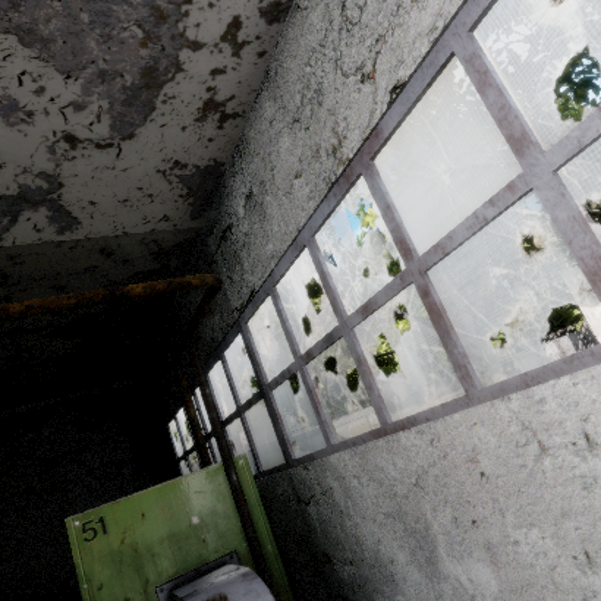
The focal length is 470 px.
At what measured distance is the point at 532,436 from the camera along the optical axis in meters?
3.31

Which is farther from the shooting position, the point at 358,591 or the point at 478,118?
the point at 478,118

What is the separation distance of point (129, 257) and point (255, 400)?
336cm

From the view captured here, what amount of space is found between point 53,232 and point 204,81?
3265 millimetres

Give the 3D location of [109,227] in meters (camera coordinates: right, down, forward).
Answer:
(-2.95, -1.10, 7.25)

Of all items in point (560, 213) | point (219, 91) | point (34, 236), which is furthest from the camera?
point (34, 236)

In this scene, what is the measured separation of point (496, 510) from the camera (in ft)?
12.1

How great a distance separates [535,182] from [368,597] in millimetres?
5136

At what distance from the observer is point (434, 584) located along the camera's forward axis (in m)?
4.50

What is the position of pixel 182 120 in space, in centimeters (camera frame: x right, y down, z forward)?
(-144, -218, 580)

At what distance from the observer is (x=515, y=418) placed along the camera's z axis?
341cm

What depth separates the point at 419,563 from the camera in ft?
15.3

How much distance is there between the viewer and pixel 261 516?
5.46 m

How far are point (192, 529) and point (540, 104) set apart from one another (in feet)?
33.2

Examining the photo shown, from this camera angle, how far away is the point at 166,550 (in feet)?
16.2

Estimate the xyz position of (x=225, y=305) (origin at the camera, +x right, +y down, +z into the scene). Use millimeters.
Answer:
(-1295, 104, 8028)

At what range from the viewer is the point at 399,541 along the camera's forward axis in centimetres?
488

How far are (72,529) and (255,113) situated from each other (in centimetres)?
514

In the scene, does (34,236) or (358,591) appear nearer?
(358,591)

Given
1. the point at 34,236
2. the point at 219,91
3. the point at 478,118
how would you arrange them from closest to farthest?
the point at 219,91
the point at 34,236
the point at 478,118

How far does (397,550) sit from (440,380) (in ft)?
51.1

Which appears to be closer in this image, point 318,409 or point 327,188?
point 327,188

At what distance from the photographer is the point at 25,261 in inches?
286
